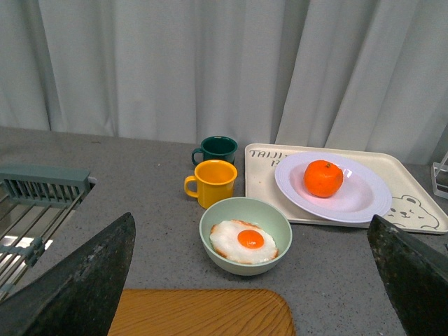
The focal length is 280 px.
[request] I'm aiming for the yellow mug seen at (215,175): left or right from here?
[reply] Left.
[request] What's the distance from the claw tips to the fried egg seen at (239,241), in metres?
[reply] About 0.337 m.
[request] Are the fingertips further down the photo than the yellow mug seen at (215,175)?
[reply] Yes.
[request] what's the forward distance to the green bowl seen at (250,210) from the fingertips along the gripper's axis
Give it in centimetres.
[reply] About 29.3 cm.
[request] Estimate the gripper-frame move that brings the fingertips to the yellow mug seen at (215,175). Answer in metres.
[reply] Left: 0.026 m / down: 0.209 m / forward: 0.387 m.
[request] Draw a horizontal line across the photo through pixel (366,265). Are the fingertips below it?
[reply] No.
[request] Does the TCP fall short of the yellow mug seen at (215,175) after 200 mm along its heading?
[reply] Yes.
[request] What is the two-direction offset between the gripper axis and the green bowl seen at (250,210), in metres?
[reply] Right: 0.036 m / down: 0.221 m.
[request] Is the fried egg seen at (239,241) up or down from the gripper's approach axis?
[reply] Down.
